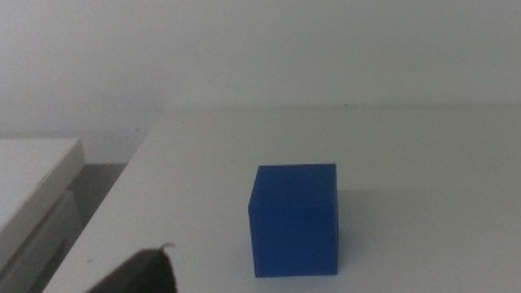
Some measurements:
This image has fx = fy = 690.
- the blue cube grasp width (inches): 2
